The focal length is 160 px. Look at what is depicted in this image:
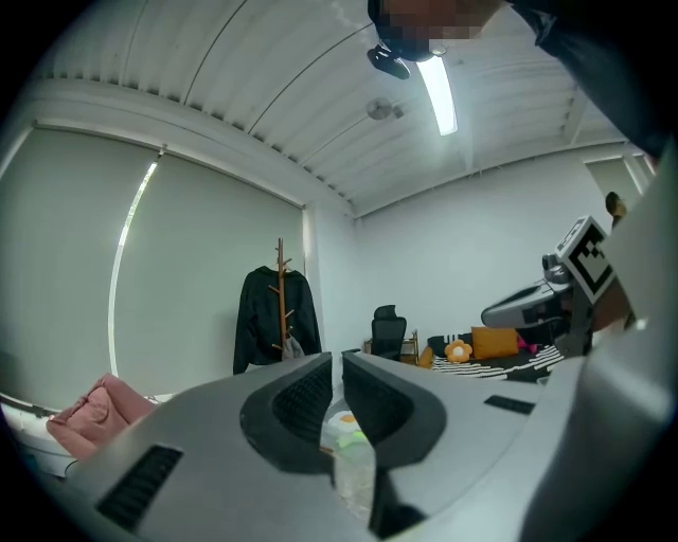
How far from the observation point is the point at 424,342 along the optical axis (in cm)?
191.6

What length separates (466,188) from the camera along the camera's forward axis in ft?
5.852

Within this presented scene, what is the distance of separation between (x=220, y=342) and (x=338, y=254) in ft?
5.591

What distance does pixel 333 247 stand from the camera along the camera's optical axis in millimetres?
2158

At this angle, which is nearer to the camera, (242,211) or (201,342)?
(201,342)

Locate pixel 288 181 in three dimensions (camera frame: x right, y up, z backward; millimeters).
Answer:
(-626, 1139, -1773)

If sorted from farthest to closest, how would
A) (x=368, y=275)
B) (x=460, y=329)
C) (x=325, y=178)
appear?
(x=368, y=275) → (x=325, y=178) → (x=460, y=329)

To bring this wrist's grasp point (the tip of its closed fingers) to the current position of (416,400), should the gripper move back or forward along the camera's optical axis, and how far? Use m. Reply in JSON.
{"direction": "back", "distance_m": 0.060}

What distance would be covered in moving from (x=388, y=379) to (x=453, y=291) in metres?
2.259

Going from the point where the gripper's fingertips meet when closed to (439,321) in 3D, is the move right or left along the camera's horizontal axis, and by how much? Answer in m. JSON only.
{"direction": "right", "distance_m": 1.300}

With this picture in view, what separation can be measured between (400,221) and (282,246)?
1944 millimetres

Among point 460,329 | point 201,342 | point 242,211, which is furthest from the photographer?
point 460,329

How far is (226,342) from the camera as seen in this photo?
107.6cm

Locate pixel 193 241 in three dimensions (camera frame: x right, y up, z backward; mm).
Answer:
(-1196, 258, -1030)

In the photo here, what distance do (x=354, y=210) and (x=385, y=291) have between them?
1549 millimetres

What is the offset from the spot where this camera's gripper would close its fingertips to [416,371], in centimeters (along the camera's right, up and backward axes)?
(3.3, 0.1, 3.8)

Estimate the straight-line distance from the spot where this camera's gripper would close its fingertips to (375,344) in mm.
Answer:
1967

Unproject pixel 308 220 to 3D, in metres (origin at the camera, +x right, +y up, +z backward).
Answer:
(-0.414, 0.716, -2.094)

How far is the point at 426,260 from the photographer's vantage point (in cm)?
206.4

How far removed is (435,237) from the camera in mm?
2021

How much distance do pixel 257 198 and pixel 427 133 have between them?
2.119 metres

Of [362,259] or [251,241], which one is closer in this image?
[251,241]

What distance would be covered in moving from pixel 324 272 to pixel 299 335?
3.019 ft

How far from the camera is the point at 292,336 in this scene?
109.4 cm

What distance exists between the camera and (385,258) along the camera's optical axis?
244.6 centimetres

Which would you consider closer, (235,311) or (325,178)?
(235,311)

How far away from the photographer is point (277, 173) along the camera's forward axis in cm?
162.4
